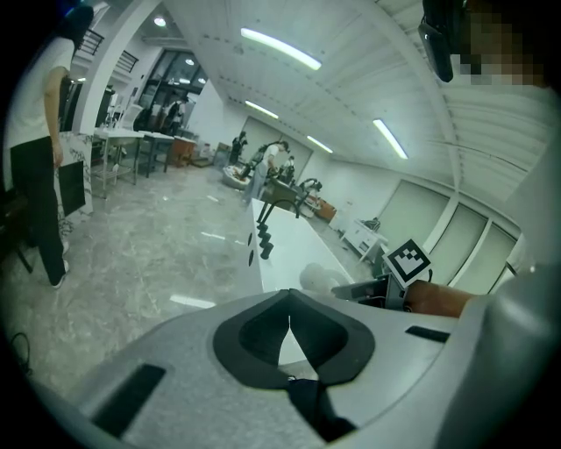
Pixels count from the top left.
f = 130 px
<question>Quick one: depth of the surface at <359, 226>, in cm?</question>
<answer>341.4 cm</answer>
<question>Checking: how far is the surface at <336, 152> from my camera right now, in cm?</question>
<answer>493.8 cm</answer>
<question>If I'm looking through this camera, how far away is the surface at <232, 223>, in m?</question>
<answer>1.908 m</answer>
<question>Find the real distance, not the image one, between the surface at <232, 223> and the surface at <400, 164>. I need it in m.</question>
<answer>4.440 m</answer>
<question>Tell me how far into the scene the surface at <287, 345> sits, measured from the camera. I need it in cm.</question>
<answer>34.1 cm</answer>
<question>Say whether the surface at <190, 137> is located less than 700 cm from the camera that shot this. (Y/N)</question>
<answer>Y</answer>
